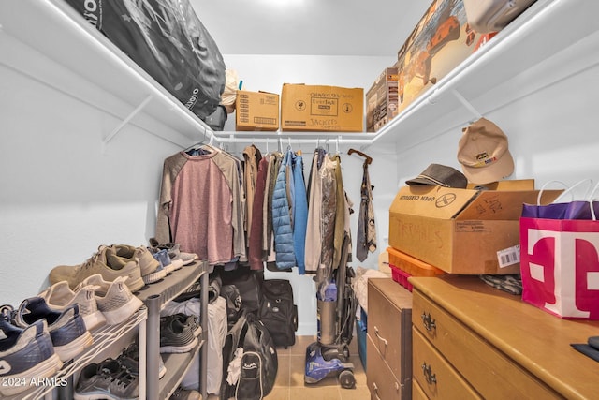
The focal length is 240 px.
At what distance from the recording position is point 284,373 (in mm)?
1835

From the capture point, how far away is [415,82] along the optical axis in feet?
4.74

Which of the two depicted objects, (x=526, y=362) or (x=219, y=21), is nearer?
(x=526, y=362)

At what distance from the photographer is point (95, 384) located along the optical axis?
2.99 ft

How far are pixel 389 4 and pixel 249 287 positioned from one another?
2.48 meters

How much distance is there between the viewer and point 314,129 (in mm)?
2049

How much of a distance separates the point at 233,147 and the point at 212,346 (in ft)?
5.49

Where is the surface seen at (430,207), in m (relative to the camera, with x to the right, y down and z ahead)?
(0.51, 0.03, 0.93)

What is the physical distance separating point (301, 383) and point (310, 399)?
153 mm

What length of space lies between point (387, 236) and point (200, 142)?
1.98m

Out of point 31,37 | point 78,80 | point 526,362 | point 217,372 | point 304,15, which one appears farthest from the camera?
point 304,15

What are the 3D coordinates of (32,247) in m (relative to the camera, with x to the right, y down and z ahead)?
(-1.00, 0.18, 0.89)

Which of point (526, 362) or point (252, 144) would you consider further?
point (252, 144)

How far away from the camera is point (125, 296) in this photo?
0.76 metres

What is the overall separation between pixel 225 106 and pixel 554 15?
1.95 m

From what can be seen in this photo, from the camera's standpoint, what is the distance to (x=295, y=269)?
236cm

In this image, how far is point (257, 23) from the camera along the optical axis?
77.8 inches

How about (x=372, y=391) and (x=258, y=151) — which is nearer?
(x=372, y=391)

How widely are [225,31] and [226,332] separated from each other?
2.42 meters

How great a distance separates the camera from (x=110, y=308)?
0.74m

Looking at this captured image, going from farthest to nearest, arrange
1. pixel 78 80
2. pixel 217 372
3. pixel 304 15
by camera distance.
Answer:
pixel 304 15 → pixel 217 372 → pixel 78 80

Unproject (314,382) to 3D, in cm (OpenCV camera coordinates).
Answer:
(11, 132, 172)

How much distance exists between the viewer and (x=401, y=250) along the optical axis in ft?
3.70
